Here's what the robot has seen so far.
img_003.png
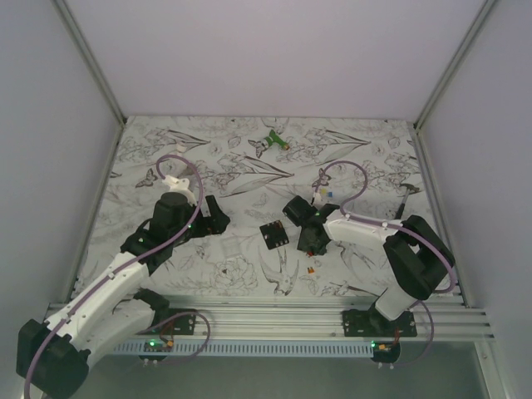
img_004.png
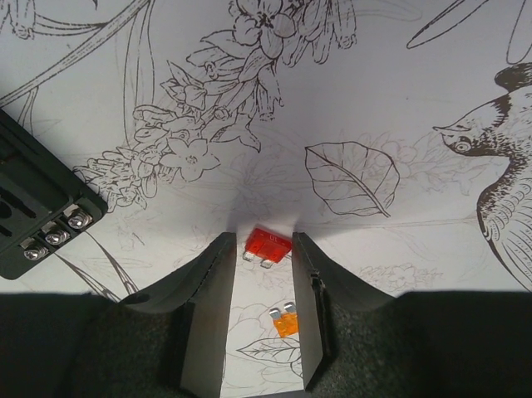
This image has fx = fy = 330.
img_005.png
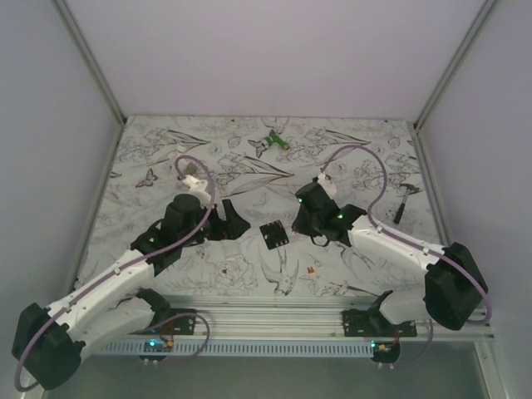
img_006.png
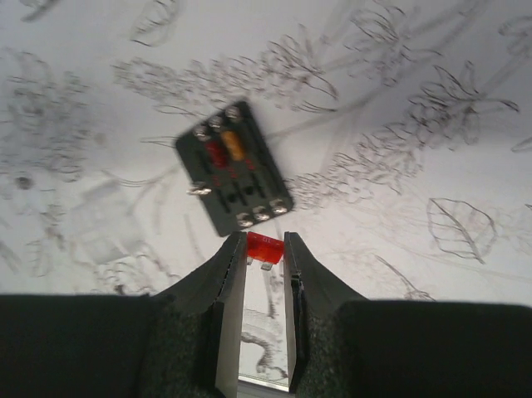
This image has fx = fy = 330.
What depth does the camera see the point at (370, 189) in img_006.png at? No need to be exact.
Somewhere near 212 millimeters.
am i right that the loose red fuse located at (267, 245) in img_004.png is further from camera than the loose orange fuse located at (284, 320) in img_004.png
No
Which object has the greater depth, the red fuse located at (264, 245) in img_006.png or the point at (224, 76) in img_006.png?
The point at (224, 76) in img_006.png is further away.
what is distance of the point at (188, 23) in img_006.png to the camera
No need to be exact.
Its depth is about 226 millimeters.
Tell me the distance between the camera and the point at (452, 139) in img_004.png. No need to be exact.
Around 127 millimeters.
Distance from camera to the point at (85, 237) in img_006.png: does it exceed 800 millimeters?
No
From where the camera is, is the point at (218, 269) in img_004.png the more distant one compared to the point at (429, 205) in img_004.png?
No
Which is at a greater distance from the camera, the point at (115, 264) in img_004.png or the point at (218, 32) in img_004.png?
The point at (115, 264) in img_004.png is more distant.
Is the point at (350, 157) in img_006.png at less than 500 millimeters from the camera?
Yes
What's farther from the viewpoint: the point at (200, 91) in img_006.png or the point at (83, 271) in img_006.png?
The point at (83, 271) in img_006.png is farther.
